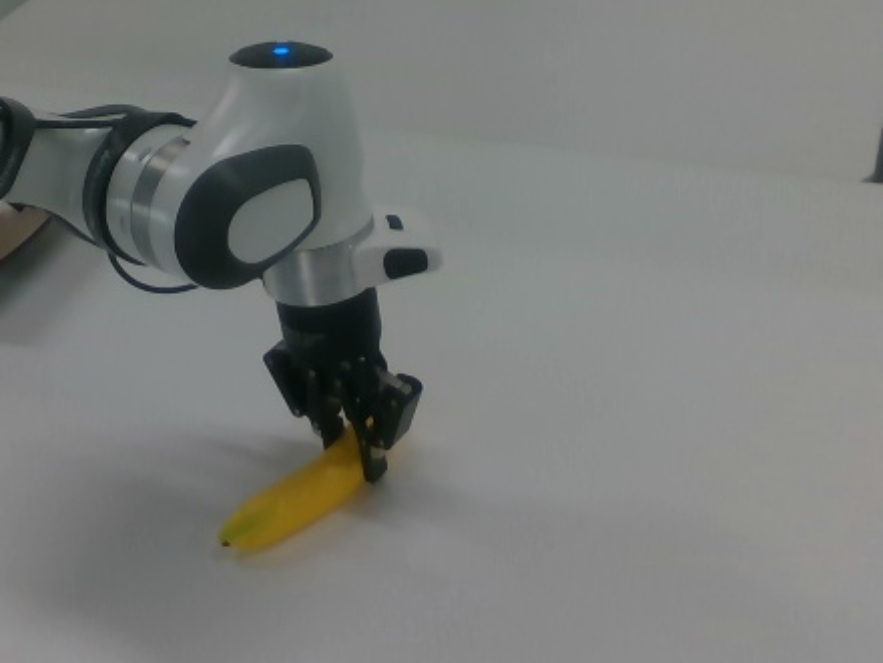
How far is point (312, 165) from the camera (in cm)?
78.9
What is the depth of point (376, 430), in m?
0.923
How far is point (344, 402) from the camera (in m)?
0.911
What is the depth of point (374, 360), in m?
0.892
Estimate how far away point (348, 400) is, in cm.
90.7
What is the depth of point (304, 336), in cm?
87.2
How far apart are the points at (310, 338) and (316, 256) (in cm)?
7.4
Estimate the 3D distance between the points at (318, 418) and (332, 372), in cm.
5.7
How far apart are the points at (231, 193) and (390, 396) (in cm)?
23.3
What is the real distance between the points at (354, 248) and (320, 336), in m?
0.075
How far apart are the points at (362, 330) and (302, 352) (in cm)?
4.7
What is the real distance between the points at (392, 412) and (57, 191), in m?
0.292
